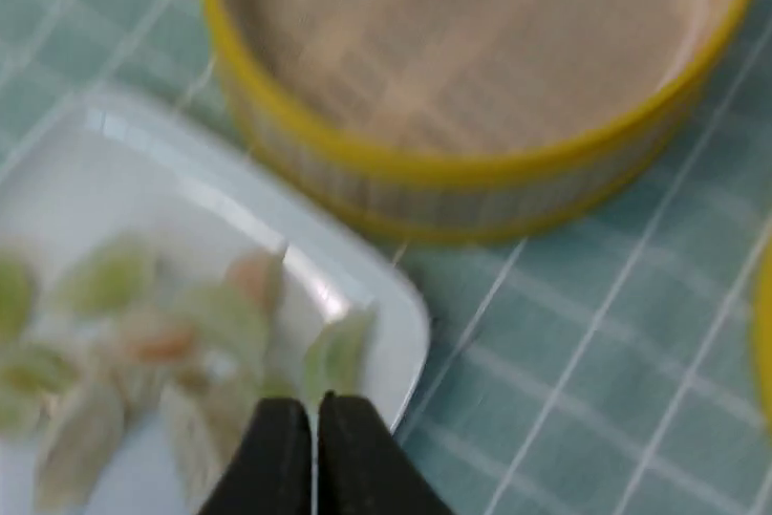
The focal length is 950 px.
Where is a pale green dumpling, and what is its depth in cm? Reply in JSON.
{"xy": [106, 281], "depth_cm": 46.5}
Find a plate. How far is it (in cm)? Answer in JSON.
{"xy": [115, 169], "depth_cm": 50.1}
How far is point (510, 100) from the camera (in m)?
0.472
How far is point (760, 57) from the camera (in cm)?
49.2
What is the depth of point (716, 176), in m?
0.471
